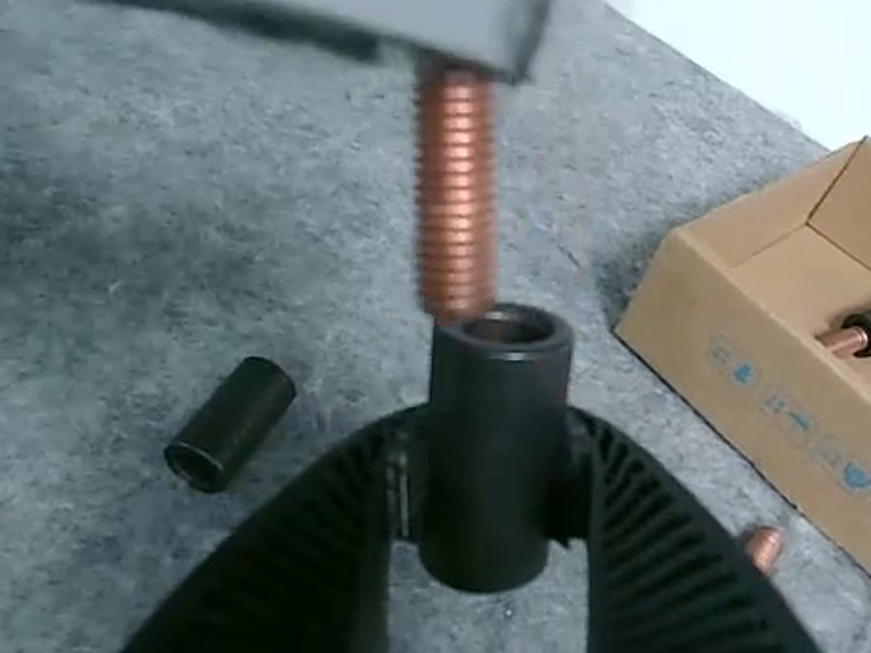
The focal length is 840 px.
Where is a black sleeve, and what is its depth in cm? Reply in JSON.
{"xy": [498, 389], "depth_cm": 10.8}
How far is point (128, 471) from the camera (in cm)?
21.4
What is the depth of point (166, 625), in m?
0.078
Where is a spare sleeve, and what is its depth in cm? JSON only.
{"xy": [229, 421], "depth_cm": 21.7}
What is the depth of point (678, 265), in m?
0.271
